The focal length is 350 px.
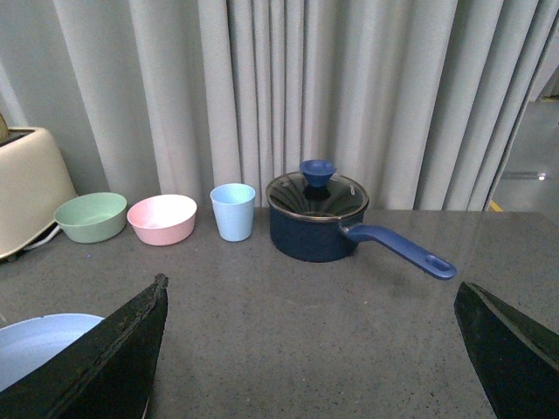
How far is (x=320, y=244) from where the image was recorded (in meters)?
0.538

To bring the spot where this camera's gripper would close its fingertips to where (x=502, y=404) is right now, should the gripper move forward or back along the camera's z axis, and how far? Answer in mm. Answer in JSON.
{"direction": "back", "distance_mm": 18}

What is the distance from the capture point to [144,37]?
0.535 metres

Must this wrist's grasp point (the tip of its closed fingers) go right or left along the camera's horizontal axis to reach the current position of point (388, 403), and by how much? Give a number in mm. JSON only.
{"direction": "right", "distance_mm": 102}

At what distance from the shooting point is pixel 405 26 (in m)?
0.569

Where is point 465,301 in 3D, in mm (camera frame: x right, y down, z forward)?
(51, 24, 95)

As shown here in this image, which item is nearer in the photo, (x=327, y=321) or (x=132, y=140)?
(x=327, y=321)

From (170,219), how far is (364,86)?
0.427 meters

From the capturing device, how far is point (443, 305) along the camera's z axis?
0.477 m

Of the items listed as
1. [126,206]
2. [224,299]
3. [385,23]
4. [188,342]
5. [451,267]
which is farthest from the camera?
[126,206]

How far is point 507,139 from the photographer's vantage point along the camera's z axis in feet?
2.072

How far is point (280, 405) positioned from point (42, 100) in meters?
0.643

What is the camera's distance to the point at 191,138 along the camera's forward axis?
0.656m

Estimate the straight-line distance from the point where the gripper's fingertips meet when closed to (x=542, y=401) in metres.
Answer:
0.057

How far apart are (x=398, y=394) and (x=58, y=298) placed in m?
0.460

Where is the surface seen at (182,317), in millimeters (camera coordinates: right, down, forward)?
(-128, 135, 453)

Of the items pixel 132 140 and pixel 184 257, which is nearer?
pixel 184 257

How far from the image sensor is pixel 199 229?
0.646m

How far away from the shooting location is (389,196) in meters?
0.723

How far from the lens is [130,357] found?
7.9 centimetres

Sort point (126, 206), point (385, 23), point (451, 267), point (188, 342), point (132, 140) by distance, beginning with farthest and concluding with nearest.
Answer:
point (132, 140) → point (126, 206) → point (385, 23) → point (188, 342) → point (451, 267)

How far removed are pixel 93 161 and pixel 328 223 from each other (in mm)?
494

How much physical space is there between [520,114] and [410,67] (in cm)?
21.2

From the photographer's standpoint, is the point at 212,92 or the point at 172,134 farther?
the point at 172,134

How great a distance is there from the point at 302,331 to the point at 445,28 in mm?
493

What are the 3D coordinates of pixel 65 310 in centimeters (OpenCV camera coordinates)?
(-29.0, 13.1, 46.8)

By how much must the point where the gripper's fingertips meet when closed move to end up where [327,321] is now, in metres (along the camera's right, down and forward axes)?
(0.053, 0.117, 0.348)
